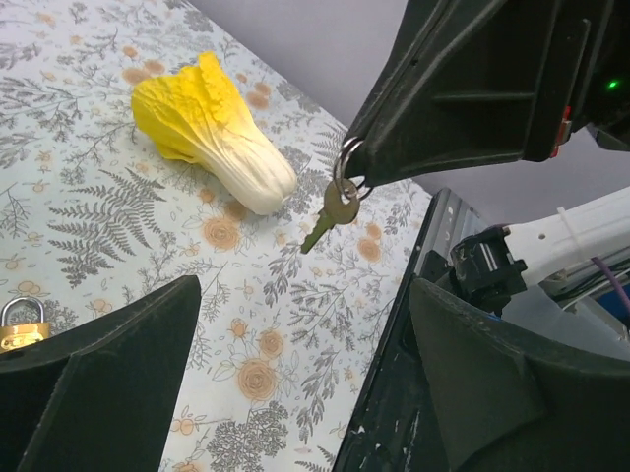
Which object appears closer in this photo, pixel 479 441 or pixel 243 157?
pixel 479 441

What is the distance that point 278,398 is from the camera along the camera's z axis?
382 millimetres

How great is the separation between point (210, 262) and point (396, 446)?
0.286 meters

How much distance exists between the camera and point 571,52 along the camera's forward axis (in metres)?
0.137

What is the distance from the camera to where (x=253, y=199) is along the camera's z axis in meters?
0.453

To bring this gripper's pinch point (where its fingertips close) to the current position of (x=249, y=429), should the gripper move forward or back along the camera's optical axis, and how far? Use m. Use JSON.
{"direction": "forward", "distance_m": 0.205}

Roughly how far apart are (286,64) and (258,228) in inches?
15.53

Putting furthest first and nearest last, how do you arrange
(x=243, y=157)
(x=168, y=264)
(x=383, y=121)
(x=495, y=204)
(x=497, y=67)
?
(x=495, y=204) → (x=243, y=157) → (x=168, y=264) → (x=497, y=67) → (x=383, y=121)

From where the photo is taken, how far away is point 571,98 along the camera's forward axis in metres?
0.148

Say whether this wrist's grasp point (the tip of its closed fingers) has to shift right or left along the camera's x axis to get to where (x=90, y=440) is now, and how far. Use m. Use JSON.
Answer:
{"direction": "left", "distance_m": 0.042}

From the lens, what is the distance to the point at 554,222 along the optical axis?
1.404 ft

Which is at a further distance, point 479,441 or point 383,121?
point 383,121

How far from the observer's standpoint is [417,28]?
13.0cm

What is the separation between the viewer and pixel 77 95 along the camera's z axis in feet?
1.528

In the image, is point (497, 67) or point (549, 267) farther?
point (549, 267)

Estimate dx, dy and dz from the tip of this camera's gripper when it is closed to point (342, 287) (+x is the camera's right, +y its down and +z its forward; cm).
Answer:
(4.6, 4.4, 35.0)

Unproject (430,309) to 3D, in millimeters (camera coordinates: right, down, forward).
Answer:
(40, 22, 124)

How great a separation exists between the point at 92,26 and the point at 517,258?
645 mm

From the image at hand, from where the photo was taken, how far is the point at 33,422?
60 millimetres

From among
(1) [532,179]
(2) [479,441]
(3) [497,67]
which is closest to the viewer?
(2) [479,441]

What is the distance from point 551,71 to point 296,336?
0.350m

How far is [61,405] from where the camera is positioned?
0.218 feet

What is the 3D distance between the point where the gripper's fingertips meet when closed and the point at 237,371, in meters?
0.263

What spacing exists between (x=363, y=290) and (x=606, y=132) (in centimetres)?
33.2

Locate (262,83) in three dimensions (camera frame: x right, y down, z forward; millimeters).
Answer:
(-78, -271, 666)

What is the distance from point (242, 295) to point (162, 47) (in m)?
0.423

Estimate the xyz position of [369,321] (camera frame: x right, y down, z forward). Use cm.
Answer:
(7.9, 10.4, 49.2)
